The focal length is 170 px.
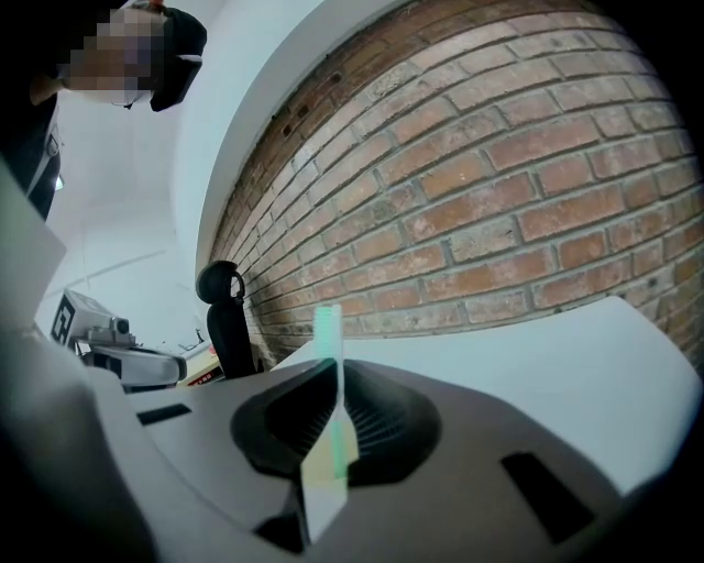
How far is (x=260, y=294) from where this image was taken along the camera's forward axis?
70.3 centimetres

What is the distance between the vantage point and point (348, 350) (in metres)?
0.420

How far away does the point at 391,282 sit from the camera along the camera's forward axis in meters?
0.335

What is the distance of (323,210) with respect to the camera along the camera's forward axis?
371 mm

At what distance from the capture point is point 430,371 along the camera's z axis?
0.251 metres

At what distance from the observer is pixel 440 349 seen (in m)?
0.279

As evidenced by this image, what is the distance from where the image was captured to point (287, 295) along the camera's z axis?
1.860 feet

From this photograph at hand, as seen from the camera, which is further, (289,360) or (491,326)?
(289,360)

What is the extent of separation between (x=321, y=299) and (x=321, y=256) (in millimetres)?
127

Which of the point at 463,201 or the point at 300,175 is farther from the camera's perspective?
the point at 300,175

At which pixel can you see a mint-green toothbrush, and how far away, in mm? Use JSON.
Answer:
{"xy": [327, 329], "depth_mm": 106}

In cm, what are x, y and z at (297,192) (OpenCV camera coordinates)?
(-14.1, -23.3, 39.9)

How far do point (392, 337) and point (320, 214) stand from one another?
1.104 feet

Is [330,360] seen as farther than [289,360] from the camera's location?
No

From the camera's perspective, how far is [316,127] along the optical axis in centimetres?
30.4

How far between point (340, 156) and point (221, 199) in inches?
22.67

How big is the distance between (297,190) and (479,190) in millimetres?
402

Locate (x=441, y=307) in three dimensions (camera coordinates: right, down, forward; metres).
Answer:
(0.171, 0.049, 0.290)
